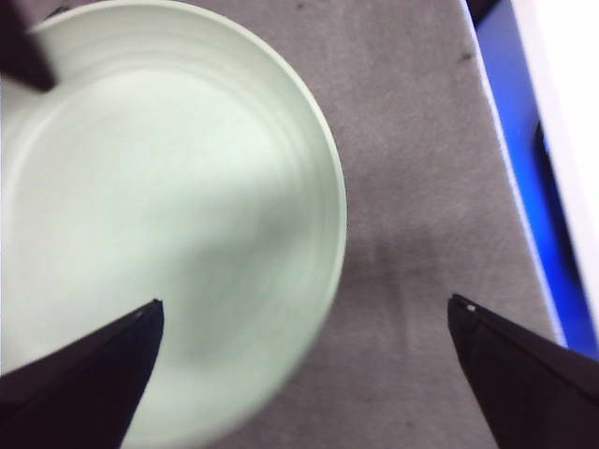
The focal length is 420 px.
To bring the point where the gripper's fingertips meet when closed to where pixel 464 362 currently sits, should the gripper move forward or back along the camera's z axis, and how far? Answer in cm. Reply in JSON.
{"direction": "back", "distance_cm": 4.3}

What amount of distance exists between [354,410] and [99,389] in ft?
1.019

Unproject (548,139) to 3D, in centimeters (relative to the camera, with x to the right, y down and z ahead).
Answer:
(16.5, -5.8, 29.2)

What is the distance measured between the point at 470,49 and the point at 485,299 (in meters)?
0.182

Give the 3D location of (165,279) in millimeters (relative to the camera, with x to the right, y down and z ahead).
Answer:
(-72, 27, 216)

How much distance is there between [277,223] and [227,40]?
0.091 m

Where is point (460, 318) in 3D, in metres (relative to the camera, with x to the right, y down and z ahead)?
(0.039, 0.024, 0.109)

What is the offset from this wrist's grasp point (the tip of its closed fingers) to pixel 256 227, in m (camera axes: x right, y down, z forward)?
(-0.025, -0.026, 0.081)

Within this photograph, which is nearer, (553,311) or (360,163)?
(553,311)

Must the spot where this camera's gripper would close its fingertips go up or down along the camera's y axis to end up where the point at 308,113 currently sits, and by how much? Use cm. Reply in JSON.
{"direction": "up", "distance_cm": 8.1}

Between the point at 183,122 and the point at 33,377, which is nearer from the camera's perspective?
the point at 33,377

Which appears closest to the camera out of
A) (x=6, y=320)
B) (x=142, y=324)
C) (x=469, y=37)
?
(x=142, y=324)

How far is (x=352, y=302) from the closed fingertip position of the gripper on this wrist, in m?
0.230

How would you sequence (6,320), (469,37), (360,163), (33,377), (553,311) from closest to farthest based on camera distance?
1. (33,377)
2. (6,320)
3. (553,311)
4. (469,37)
5. (360,163)

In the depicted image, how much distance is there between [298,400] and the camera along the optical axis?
1.261 ft

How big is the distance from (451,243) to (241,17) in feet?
0.964

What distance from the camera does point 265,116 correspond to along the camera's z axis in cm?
21.4

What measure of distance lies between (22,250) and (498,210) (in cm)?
29.2

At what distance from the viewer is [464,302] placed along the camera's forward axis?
0.363ft

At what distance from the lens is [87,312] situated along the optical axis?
21.1cm

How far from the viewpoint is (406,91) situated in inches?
13.17

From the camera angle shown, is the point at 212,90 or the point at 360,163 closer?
the point at 212,90

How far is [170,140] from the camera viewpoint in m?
0.219

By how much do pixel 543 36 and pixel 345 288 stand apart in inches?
9.18

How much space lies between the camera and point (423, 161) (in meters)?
0.328

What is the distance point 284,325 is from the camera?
7.95 inches

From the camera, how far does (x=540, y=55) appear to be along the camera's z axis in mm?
292
